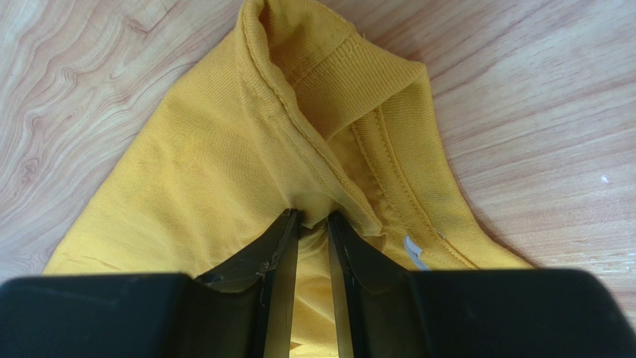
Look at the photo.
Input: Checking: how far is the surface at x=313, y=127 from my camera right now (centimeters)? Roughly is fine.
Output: 11 cm
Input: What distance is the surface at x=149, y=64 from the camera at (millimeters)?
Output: 123 mm
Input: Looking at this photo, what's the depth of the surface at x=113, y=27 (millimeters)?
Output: 116 mm
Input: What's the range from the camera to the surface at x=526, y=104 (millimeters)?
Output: 90 mm
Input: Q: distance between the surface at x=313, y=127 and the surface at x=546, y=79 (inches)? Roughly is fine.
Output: 3 in
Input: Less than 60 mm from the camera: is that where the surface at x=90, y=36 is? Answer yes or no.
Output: no
